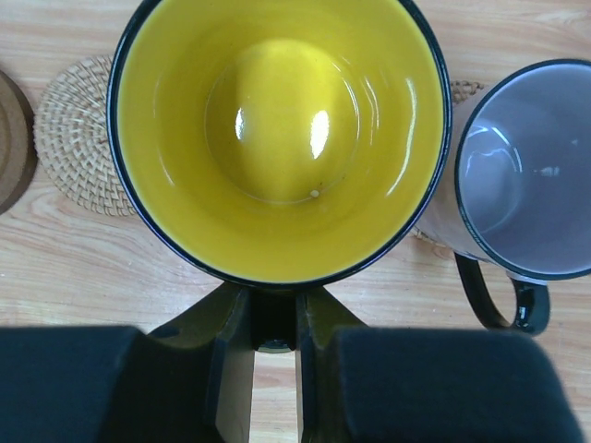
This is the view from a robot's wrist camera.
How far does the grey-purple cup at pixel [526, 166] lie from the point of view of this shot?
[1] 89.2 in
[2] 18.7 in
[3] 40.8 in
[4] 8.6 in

4

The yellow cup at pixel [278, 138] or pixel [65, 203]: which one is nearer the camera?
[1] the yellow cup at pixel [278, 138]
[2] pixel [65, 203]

1

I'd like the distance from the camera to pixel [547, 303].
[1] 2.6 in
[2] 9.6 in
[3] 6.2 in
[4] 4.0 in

3

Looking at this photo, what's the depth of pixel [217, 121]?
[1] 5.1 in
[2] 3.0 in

1

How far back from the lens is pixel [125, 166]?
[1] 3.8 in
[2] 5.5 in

1

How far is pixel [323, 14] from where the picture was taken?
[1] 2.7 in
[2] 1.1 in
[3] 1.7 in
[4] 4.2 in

4

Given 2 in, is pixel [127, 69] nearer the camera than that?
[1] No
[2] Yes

1

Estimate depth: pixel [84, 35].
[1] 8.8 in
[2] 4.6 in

1

